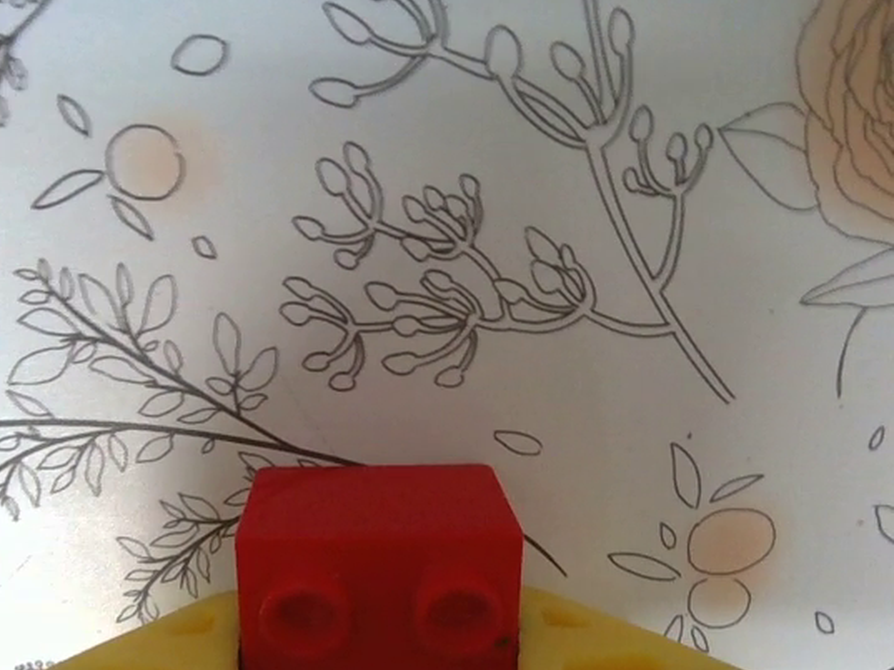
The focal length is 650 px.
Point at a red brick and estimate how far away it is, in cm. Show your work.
Position in the image: (378, 610)
Opposite edges: (240, 620), (518, 620)
Size in the image = 518 - 240 = 278 px
True size ≈ 3.1 cm
Distance from the camera = focal length · true size / size in the image = 650 · 3.1 / 278 = 7.2 cm
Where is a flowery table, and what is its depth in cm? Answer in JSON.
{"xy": [330, 227], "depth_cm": 7.9}
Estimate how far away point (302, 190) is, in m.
0.078
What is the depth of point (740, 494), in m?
0.090
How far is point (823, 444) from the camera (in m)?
0.089
